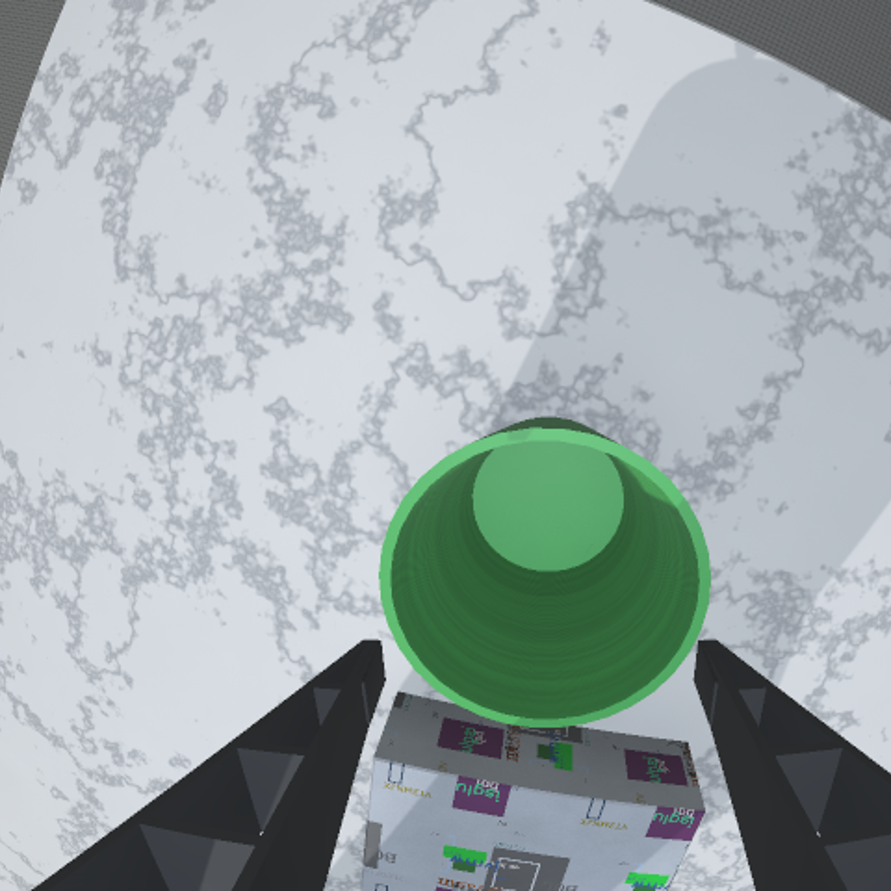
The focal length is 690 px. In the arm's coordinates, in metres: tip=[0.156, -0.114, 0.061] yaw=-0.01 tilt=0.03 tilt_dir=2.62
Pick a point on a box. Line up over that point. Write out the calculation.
Box: at (524, 806)
Spot straight below the gripper: (546, 508)
Error right in the image ~ -0.007 m
Error up in the image ~ -0.100 m
Image right, in the arm's axes = (cos(yaw), sin(yaw)) = (cos(-0.01), sin(-0.01)) = (1.000, -0.010)
Image up, in the arm's axes = (-sin(yaw), cos(yaw)) = (0.010, 1.000)
Move = error right * image right + error up * image up = -0.007 * (1.000, -0.010) + (-0.100) * (0.010, 1.000) = (-0.008, -0.100) m
New position = tip + move = (0.156, -0.114) + (-0.008, -0.100) = (0.148, -0.214) m
Distance to move = sqrt((-0.008)**2 + (-0.100)**2) = 0.100 m
Lined up before moving (within 0.02 m)? 0.100 >= 0.02, so no
